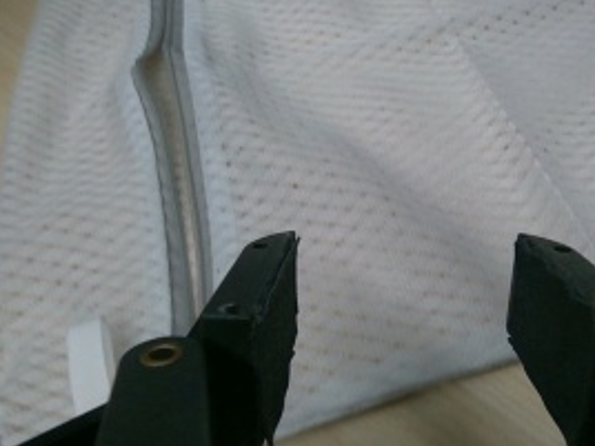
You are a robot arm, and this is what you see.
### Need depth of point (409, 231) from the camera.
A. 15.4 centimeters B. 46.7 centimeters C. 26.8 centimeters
A.

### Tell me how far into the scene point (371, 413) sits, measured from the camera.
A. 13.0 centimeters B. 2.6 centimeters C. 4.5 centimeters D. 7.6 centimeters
A.

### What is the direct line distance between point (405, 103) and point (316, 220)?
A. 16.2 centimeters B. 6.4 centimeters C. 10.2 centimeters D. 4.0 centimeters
B.

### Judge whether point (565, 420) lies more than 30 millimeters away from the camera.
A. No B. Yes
B.

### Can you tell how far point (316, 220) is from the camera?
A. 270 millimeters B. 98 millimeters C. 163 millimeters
C.

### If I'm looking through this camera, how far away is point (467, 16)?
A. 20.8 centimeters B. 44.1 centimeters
A.

